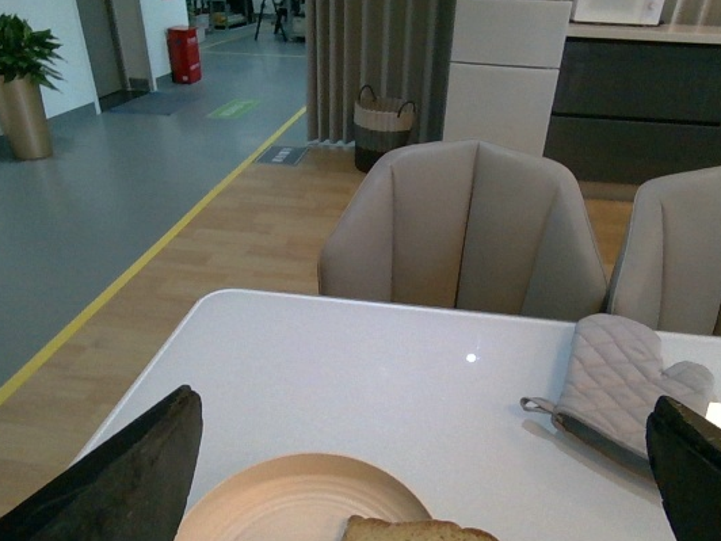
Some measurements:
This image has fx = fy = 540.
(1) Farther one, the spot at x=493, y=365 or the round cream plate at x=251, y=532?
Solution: the spot at x=493, y=365
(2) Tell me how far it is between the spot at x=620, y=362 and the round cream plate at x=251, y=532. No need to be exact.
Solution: 0.45 m
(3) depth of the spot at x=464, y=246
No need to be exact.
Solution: 0.92 m
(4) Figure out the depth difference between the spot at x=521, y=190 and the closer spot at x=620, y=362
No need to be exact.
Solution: 0.24 m
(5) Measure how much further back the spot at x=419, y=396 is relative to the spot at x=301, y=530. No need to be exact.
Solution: 0.16 m
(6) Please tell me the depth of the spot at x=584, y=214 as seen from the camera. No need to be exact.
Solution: 0.84 m
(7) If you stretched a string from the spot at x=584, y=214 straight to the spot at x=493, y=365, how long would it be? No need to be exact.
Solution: 0.32 m
